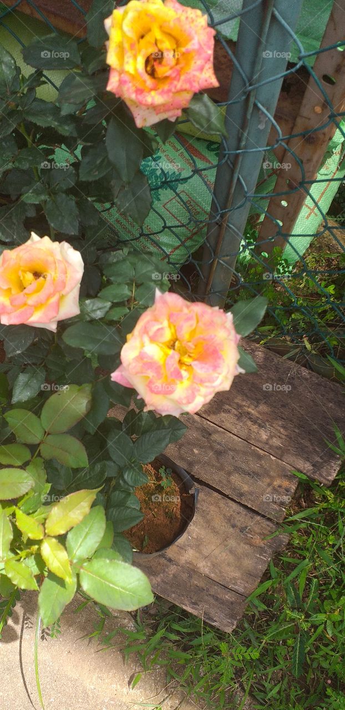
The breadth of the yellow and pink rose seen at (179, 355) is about 3.5 inches.
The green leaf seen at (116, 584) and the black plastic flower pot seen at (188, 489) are 13.3 inches apart.
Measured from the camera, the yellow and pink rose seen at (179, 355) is 20.2 inches away.
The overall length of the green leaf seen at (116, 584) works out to 2.5 inches.
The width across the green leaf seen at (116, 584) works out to 1.5 inches.
